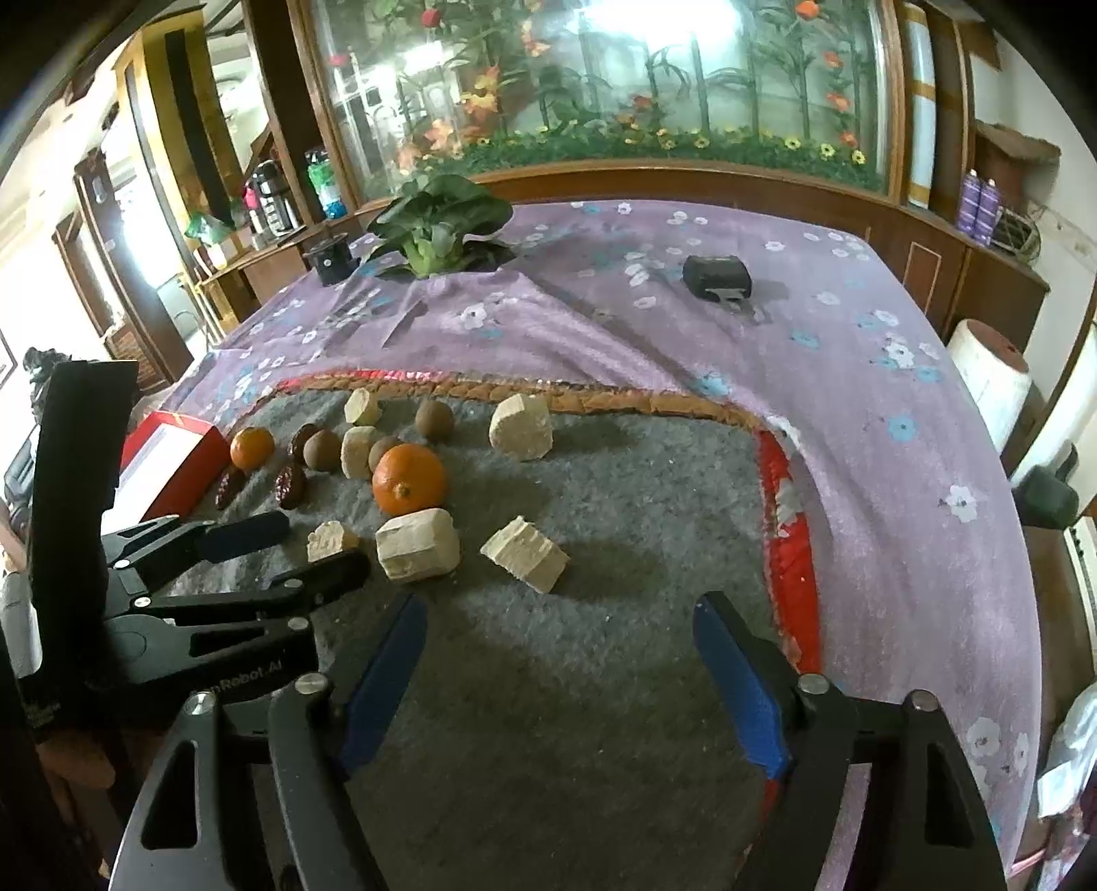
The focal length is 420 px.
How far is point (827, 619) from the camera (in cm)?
13.1
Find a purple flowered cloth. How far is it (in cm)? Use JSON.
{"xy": [855, 347], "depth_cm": 23.2}
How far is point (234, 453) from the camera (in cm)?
22.4
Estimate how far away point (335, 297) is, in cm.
44.7
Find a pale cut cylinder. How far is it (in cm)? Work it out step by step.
Position in the image: (417, 545)
Edges: (410, 514), (425, 578)
Size in the image = sqrt((425 - 410)^2 + (578 - 514)^2) = 66 px
Physical size ≈ 2.6 cm
Distance = focal length * physical size / size in the image = 420 * 2.6 / 66 = 16.5 cm
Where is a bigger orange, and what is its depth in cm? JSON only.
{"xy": [409, 478], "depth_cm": 17.3}
